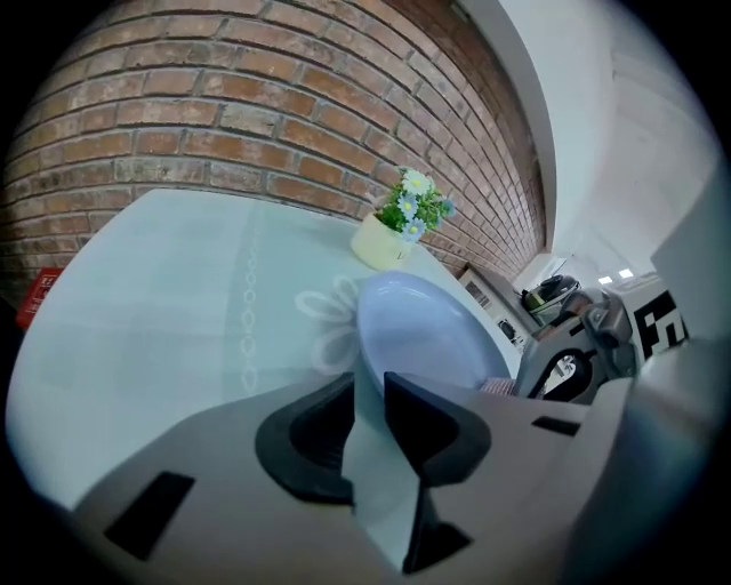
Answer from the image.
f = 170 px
Is pixel [344, 311] or pixel [294, 170] the nearer one? Format: JSON

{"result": "pixel [344, 311]"}

From the camera, how far is pixel [447, 152] (cm)? Roughly is fine. Format: JSON

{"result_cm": 40}

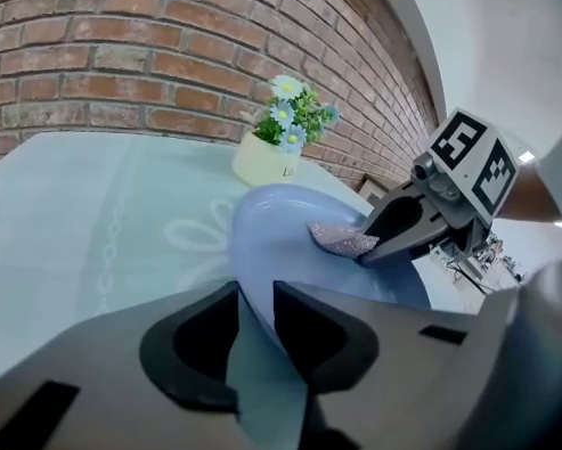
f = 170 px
Is pixel [265, 243] or pixel [120, 283] the nearer one? Format: JSON

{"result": "pixel [120, 283]"}

From the camera, how far is pixel [120, 276] (cm)? Roughly is fine. Format: JSON

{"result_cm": 9}

